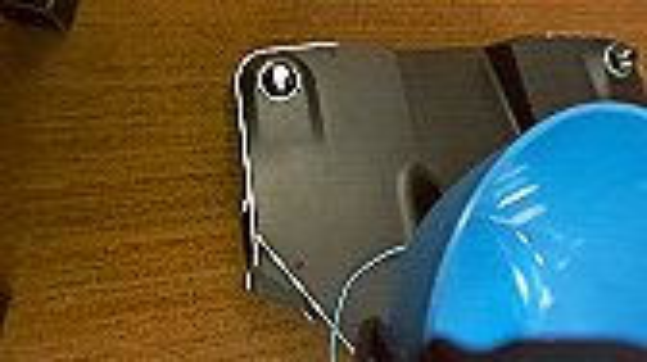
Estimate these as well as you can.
the solid blue bowl seen at (548, 232) or the surface at (140, 194) nearer camera ... solid blue bowl seen at (548, 232)
the surface at (155, 159) or the surface at (606, 294) nearer camera ... surface at (606, 294)
the surface at (190, 159) or the surface at (606, 302) nearer camera ... surface at (606, 302)
camera range to the surface at (144, 75) (metres) ... 0.632
the surface at (48, 229) z distance from camera (metres) ... 0.634
est. distance the surface at (190, 159) to the solid blue bowl seen at (548, 232) (metres) ... 0.492
